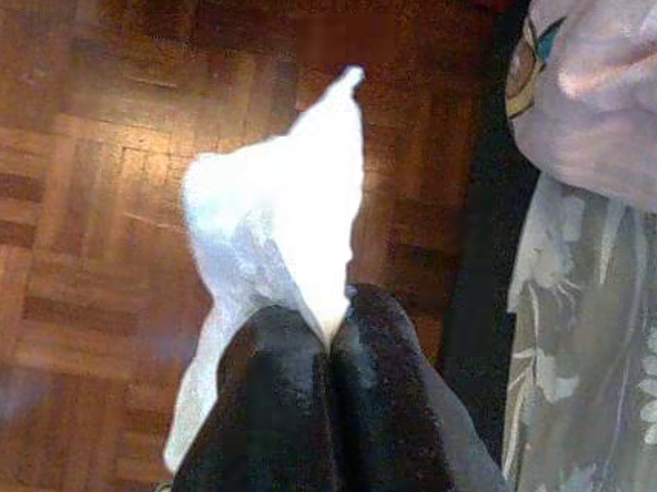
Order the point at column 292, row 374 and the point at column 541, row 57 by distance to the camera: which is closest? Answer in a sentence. Measured from the camera, the closer of the point at column 292, row 374 and the point at column 541, row 57 is the point at column 292, row 374.
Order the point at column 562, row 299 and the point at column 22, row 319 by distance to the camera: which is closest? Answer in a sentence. Measured from the camera, the closer of the point at column 562, row 299 and the point at column 22, row 319 is the point at column 562, row 299.
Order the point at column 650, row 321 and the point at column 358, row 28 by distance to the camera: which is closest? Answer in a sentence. Measured from the camera, the closer of the point at column 650, row 321 and the point at column 358, row 28 is the point at column 650, row 321.
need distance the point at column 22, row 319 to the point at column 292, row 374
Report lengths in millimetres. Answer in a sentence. The point at column 292, row 374 lies at a distance from the point at column 22, row 319 of about 684 millimetres.
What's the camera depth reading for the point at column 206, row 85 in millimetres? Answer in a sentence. From the viewpoint of this photo, the point at column 206, row 85 is 686 millimetres away.
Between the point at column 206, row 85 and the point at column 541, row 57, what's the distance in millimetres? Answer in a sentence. The 3D distance between the point at column 206, row 85 and the point at column 541, row 57 comes to 399 millimetres.
